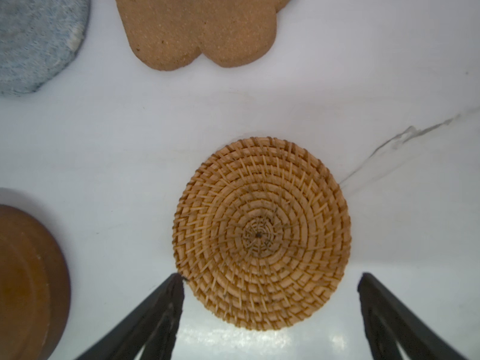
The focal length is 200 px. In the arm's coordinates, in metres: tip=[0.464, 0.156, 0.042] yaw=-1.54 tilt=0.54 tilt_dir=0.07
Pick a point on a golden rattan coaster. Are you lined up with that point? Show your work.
Golden rattan coaster: at (261, 229)
Spot straight below the gripper: (272, 268)
Error right in the picture ≈ -0.006 m
Error up in the picture ≈ 0.021 m
Picture right, in the arm's axes = (cos(yaw), sin(yaw)) = (cos(-1.54), sin(-1.54)) = (0.031, -1.000)
Picture up, in the arm's axes = (-sin(yaw), cos(yaw)) = (1.000, 0.031)
Move = error right × picture right + error up × picture up = -0.006 × (0.031, -1.000) + 0.021 × (1.000, 0.031) = (0.021, 0.007) m
New position = tip + move = (0.464, 0.156) + (0.021, 0.007) = (0.485, 0.163) m
Distance to move = √(0.021² + 0.007²) = 0.022 m
Lined up (within 0.02 m)? 0.022 ≥ 0.02, so no
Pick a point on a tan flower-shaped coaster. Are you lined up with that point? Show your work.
Tan flower-shaped coaster: at (173, 30)
Spot straight below the gripper: (272, 268)
Error right in the picture ≈ -0.061 m
Error up in the picture ≈ 0.133 m
Picture right, in the arm's axes = (cos(yaw), sin(yaw)) = (cos(-1.54), sin(-1.54)) = (0.031, -1.000)
Picture up, in the arm's axes = (-sin(yaw), cos(yaw)) = (1.000, 0.031)
Move = error right × picture right + error up × picture up = -0.061 × (0.031, -1.000) + 0.133 × (1.000, 0.031) = (0.131, 0.065) m
New position = tip + move = (0.464, 0.156) + (0.131, 0.065) = (0.595, 0.221) m
Distance to move = √(0.131² + 0.065²) = 0.146 m
Lined up (within 0.02 m)? 0.146 ≥ 0.02, so no
